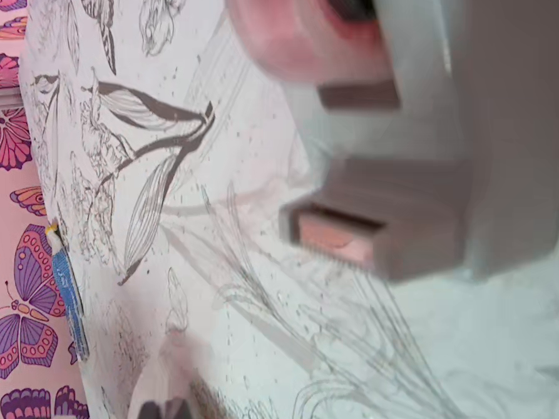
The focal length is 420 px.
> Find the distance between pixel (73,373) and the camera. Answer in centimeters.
79.4 centimeters.
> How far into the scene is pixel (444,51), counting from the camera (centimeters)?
8.7 centimeters.
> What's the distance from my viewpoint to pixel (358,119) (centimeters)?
11.1 centimeters.
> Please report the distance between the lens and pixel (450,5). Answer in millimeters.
83 millimeters.
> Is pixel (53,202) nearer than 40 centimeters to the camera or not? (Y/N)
N.
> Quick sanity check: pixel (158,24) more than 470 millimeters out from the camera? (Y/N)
N.
